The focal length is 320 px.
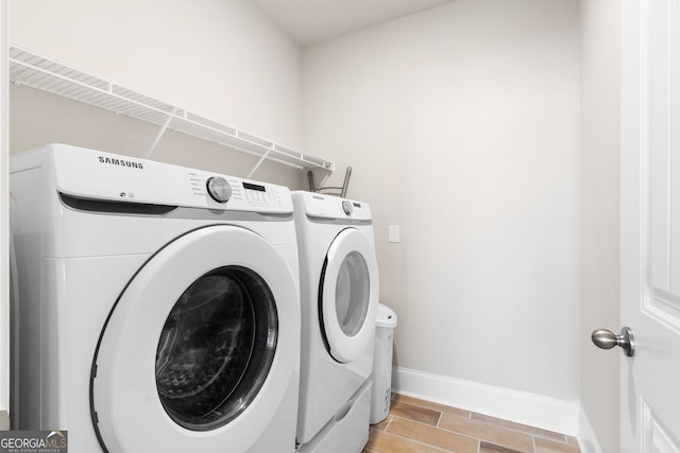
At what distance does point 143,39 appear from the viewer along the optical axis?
138 cm

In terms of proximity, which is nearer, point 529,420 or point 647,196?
point 647,196

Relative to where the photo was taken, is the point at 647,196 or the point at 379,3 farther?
the point at 379,3

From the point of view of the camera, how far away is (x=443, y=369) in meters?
1.96

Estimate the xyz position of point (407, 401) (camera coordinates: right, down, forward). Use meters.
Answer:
(0.42, 1.08, 1.97)

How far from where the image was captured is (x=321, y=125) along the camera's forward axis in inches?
94.5

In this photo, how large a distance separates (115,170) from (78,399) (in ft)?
1.29

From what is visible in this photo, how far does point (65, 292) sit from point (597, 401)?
5.97ft

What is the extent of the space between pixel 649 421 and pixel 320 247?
2.91 feet

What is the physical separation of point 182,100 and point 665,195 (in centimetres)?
174

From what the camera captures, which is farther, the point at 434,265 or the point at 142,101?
the point at 434,265

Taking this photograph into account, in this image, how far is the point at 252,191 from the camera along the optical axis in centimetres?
89

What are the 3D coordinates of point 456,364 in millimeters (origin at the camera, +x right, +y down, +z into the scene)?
(706, 839, 1933)

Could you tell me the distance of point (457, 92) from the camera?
194 cm

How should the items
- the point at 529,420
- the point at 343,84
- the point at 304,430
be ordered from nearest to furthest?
the point at 304,430
the point at 529,420
the point at 343,84

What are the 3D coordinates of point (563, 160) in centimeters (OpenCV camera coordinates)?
(119, -35, 169)

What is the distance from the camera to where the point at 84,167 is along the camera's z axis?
0.55 metres

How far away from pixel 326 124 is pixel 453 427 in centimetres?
208

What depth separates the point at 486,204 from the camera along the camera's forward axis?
6.12 ft

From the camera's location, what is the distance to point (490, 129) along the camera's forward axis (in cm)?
185

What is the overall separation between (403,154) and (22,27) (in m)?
1.80

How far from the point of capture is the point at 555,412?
1.68 m

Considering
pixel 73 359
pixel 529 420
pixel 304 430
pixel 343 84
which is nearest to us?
pixel 73 359
